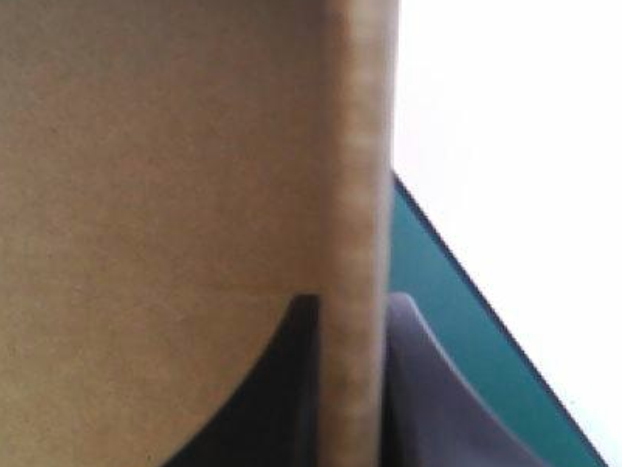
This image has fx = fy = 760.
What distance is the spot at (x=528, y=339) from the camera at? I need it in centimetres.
approx. 26.1 cm
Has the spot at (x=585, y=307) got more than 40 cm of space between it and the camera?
no
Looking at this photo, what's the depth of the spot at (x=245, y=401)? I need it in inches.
approx. 3.5 in
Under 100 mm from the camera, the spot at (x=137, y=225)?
no
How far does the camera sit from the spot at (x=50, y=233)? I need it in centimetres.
approx. 16.5 cm
